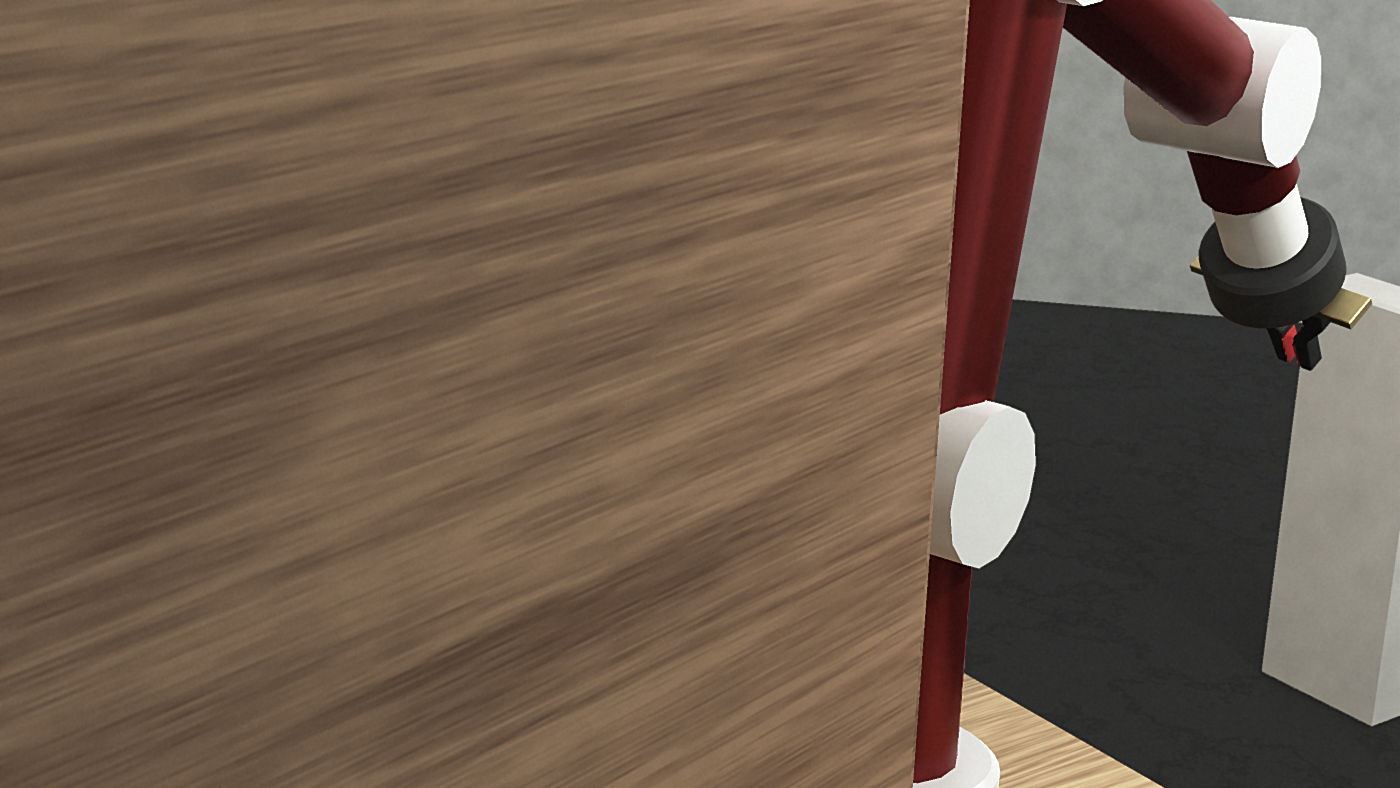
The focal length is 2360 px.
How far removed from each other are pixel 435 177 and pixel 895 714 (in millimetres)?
365

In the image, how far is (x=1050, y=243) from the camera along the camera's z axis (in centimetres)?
412.4

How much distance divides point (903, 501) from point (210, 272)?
366mm

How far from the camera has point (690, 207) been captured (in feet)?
2.46

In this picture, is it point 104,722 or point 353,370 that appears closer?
point 104,722

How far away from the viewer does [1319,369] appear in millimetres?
2624

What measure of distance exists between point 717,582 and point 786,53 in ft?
0.60

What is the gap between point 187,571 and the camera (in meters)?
0.62

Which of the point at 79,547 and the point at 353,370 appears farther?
the point at 353,370

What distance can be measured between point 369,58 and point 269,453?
0.11m

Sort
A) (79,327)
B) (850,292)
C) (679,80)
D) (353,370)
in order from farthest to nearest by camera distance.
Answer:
(850,292)
(679,80)
(353,370)
(79,327)

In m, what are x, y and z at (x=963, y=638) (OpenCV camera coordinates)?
(0.121, 0.112, 1.084)

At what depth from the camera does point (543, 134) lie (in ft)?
2.25

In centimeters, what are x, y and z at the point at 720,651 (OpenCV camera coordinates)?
(0.7, 9.0, 82.2)

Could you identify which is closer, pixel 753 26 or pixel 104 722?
pixel 104 722

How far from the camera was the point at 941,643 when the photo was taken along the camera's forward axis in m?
1.07

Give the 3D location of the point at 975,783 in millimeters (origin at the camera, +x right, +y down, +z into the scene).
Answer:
(128, 180, 1094)

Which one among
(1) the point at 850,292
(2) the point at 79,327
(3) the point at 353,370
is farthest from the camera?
(1) the point at 850,292

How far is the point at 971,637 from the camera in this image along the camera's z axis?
284.2 cm

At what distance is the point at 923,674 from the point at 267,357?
0.52 metres

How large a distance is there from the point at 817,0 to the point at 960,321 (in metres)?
0.28

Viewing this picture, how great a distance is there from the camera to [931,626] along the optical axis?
3.499ft

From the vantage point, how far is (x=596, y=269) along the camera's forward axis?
72.0 cm
